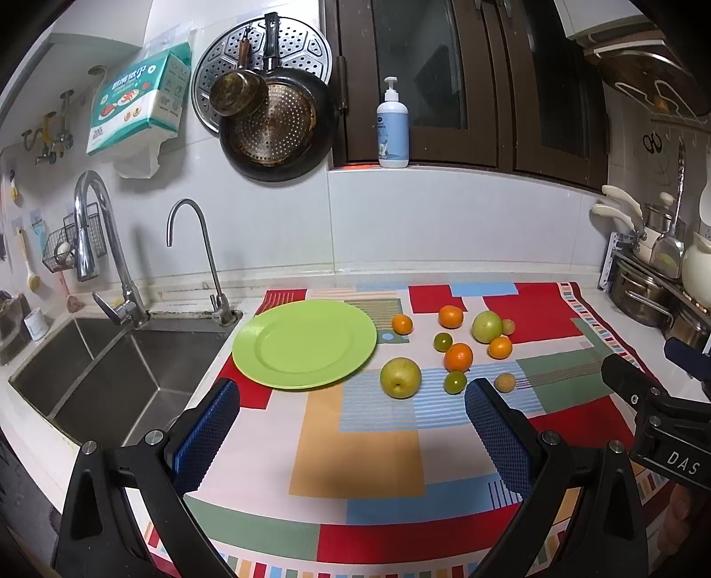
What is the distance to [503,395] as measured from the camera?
0.294 meters

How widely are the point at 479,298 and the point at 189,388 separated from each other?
0.705 meters

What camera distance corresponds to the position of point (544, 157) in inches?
18.30

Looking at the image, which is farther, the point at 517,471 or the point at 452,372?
the point at 452,372

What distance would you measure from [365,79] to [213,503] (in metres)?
0.716

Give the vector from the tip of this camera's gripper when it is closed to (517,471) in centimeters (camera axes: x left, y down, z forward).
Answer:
(-5.0, 1.6, -7.2)

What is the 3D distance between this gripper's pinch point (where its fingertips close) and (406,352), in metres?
0.274

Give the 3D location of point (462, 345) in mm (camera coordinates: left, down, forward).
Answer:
(-146, 57, 338)

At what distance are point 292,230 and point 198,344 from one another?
30.7cm

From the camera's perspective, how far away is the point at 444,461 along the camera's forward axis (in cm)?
23.0

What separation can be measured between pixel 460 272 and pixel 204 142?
600 millimetres

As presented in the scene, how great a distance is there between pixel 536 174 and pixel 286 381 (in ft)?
2.237

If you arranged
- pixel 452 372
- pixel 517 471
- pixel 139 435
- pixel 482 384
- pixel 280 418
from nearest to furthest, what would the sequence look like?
pixel 517 471, pixel 482 384, pixel 280 418, pixel 452 372, pixel 139 435

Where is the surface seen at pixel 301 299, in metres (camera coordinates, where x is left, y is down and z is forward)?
(0.099, -0.006, 0.531)

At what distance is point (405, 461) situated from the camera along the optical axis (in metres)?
0.237

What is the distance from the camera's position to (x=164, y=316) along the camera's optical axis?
54.6 centimetres

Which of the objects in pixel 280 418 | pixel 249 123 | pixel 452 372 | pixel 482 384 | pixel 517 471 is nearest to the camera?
pixel 517 471

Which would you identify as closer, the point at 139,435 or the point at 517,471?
the point at 517,471

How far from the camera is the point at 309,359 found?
0.382m

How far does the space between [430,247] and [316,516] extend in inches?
19.59

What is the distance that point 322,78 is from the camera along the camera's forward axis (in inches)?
14.56

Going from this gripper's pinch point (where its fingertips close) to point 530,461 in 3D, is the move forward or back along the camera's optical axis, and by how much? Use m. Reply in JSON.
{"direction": "back", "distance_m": 0.076}

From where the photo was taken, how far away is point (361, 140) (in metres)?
0.494

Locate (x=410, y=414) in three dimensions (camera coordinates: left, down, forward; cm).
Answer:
(-6.7, 12.9, 29.1)

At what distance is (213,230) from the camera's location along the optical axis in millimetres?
525

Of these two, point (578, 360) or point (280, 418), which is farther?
point (578, 360)

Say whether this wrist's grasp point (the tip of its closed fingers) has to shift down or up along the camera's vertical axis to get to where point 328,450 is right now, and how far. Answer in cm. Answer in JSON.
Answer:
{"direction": "down", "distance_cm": 11.9}
